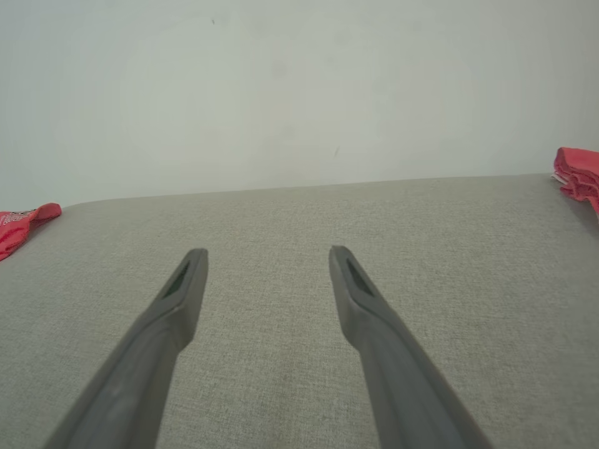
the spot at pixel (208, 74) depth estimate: 563 millimeters
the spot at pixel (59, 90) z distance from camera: 642 millimeters
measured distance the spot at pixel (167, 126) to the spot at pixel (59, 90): 269 millimeters
